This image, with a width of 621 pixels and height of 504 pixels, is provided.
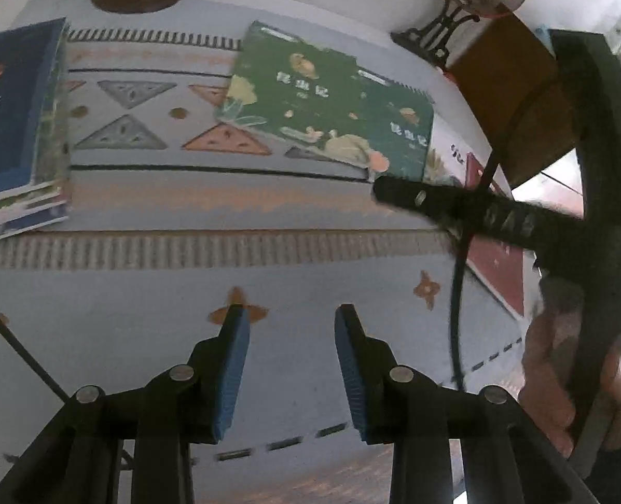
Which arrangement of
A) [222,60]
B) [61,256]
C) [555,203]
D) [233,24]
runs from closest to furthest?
1. [61,256]
2. [222,60]
3. [233,24]
4. [555,203]

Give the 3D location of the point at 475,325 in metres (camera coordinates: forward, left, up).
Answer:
(0.333, -0.196, -0.089)

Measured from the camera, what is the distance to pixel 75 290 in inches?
6.86

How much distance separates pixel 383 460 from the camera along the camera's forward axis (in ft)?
0.74

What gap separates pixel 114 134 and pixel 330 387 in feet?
0.91

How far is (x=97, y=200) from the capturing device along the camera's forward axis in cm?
20.1

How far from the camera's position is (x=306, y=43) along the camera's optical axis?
0.39 m

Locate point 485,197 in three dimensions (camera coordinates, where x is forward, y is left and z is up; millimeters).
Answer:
(107, -67, 19)

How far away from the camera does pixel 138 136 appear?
234 millimetres

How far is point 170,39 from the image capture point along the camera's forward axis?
28.9 cm

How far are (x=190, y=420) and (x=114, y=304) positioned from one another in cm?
15.8

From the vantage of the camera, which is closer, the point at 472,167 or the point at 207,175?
the point at 207,175

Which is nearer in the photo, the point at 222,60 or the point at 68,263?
the point at 68,263

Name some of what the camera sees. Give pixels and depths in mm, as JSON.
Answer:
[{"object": "blue patterned cloth", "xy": [168, 316], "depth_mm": 201}]

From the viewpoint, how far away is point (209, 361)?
84mm

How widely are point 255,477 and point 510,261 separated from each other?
42.5cm

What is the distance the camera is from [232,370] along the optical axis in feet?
0.29

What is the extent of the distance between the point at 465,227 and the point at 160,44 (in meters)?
0.36
